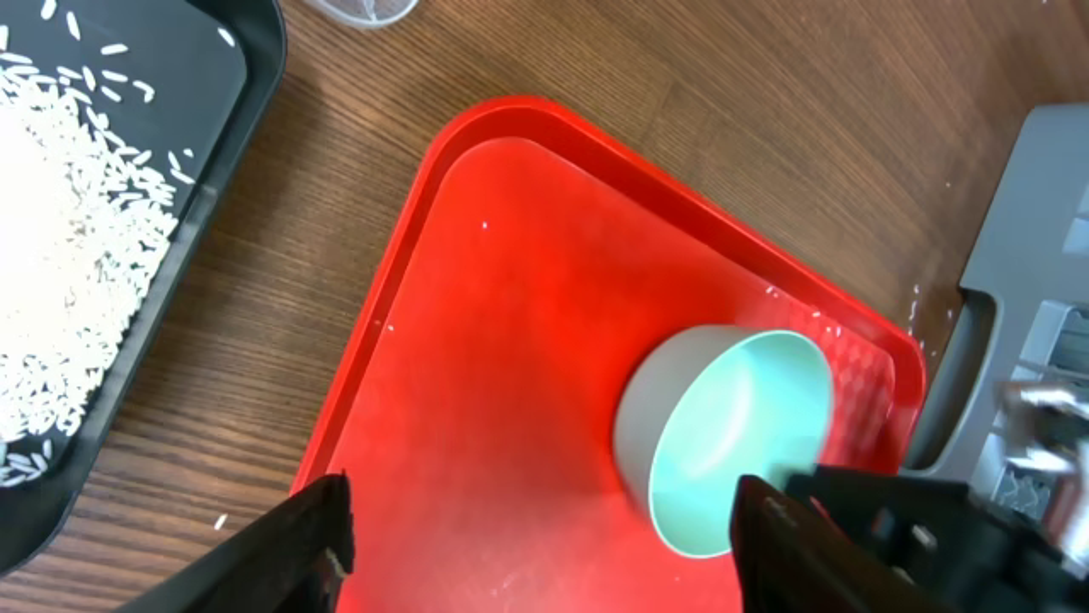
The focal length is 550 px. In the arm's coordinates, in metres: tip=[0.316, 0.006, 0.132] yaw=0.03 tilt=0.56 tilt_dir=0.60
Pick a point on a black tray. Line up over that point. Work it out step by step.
Black tray: at (36, 504)
Spot straight below the gripper: (378, 340)
Error right in the picture ≈ -0.105 m
Error up in the picture ≈ -0.040 m
Picture right, in the arm's axes = (cos(yaw), sin(yaw)) = (cos(0.03), sin(0.03)) = (1.000, 0.030)
Picture up, in the arm's axes = (-sin(yaw), cos(yaw)) = (-0.030, 1.000)
Move = error right × picture right + error up × picture up = -0.105 × (1.000, 0.030) + (-0.040) × (-0.030, 1.000) = (-0.104, -0.043) m
New position = tip + move = (0.316, 0.006) + (-0.104, -0.043) = (0.212, -0.037) m
Length of the move = √((-0.104)² + (-0.043)²) = 0.113 m
Lined up before the move (within 0.02 m)? 0.113 ≥ 0.02, so no
